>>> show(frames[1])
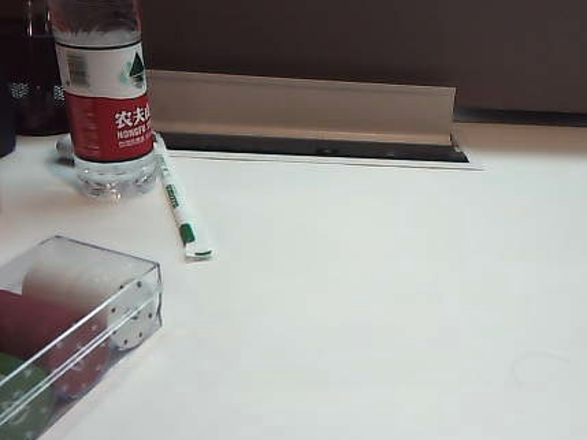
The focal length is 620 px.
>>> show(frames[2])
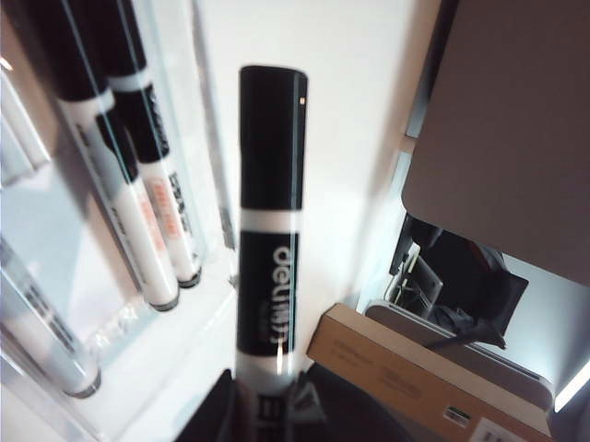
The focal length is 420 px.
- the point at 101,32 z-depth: 4.6 in.
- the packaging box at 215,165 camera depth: 7.1 in.
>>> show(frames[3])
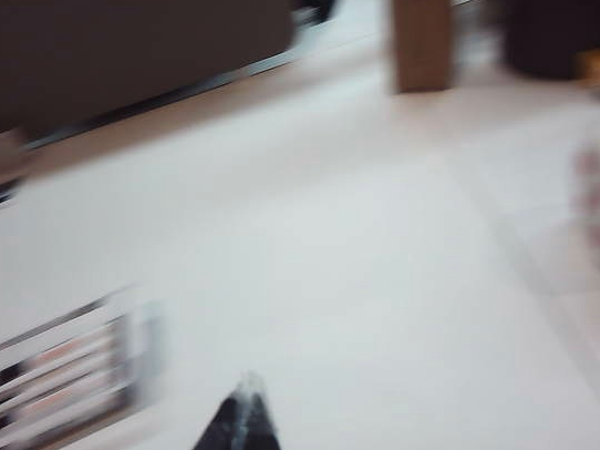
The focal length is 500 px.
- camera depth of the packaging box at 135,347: 14.9 in.
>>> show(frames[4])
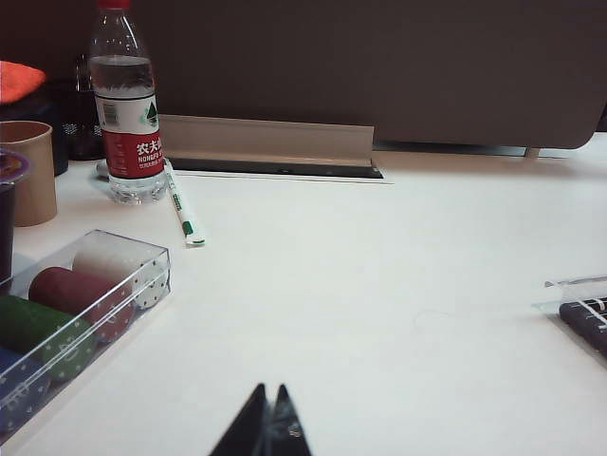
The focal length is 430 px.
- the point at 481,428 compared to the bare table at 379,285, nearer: The point at 481,428.
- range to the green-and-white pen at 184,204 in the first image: 20.5 in.
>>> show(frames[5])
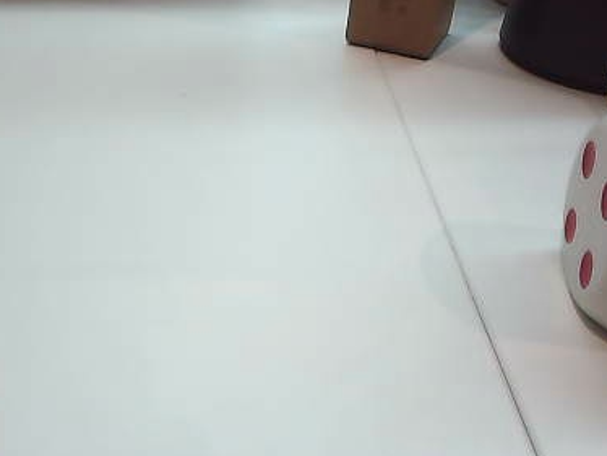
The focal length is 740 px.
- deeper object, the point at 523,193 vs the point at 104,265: The point at 523,193.
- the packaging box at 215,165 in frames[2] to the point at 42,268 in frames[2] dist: 3.0 in.
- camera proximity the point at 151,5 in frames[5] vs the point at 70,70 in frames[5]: The point at 70,70 in frames[5].
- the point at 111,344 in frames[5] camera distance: 11.7 in.
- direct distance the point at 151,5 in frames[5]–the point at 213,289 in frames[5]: 15.2 in.
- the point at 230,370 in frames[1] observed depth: 13.7 in.
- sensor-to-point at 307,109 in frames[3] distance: 24.3 in.
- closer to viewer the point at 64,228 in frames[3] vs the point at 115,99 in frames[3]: The point at 64,228 in frames[3].
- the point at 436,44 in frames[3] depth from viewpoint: 20.6 in.
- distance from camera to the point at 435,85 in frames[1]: 28.1 in.
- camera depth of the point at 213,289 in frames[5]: 13.0 in.
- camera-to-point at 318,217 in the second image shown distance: 15.5 in.
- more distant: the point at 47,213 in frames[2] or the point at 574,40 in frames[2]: The point at 574,40 in frames[2].
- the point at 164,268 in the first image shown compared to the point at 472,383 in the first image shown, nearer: The point at 472,383 in the first image shown.
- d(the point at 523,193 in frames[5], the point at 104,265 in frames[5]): 8.9 in.
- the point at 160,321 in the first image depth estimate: 15.0 in.
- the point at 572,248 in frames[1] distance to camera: 18.9 in.
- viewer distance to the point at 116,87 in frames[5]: 19.6 in.
